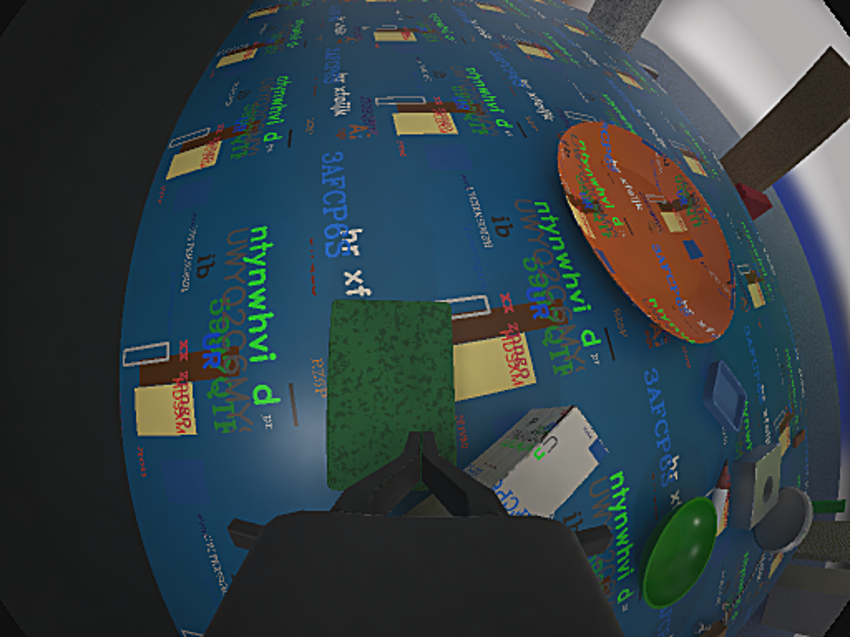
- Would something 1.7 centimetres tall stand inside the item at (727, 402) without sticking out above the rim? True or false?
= False.
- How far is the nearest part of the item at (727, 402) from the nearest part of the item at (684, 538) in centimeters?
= 8.7
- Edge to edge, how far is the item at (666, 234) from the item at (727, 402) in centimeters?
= 3.6
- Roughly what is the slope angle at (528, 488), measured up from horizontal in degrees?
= 0
